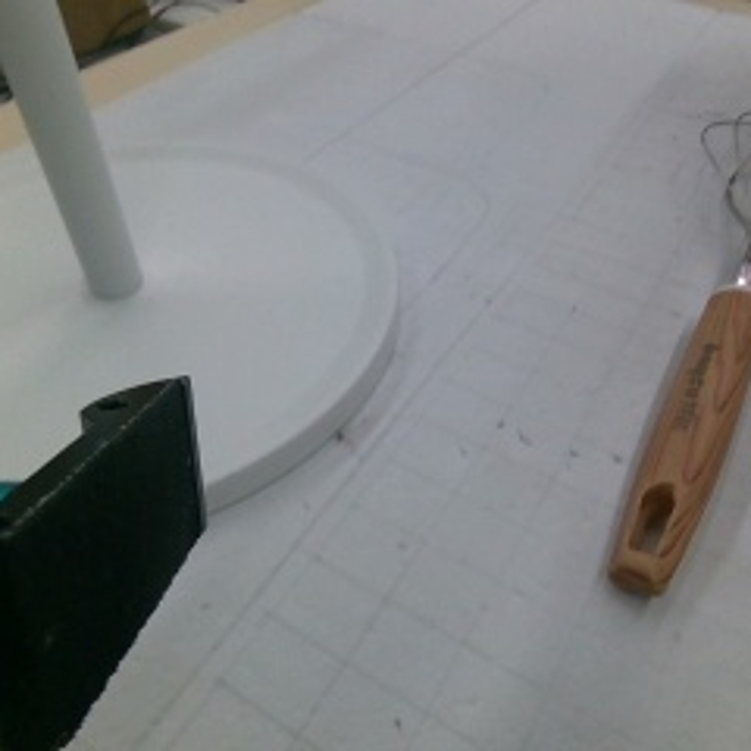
What's the actual width across the handle at (686, 449)? Tell me briefly.
2.1 centimetres
Depth of the handle at (686, 449) from the viewer? Tell me briefly.
Roughly 20.0 centimetres from the viewpoint.
